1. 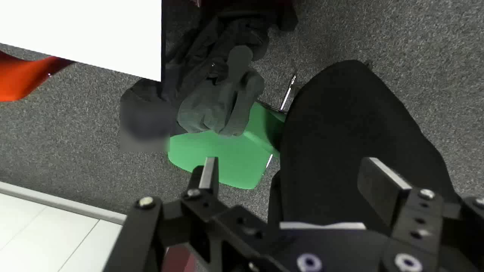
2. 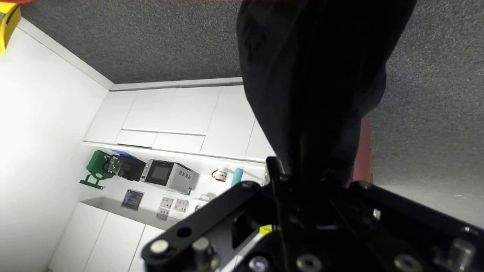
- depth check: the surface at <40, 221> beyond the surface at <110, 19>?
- yes
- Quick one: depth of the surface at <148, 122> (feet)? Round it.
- 9 ft
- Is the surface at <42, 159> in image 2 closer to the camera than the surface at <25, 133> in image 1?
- no
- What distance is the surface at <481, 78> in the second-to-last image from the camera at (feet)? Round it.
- 4 ft
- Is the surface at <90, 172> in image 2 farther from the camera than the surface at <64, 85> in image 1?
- yes
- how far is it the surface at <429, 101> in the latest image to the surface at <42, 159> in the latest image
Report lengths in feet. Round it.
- 12 ft
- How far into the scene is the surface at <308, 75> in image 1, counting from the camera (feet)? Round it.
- 4 ft
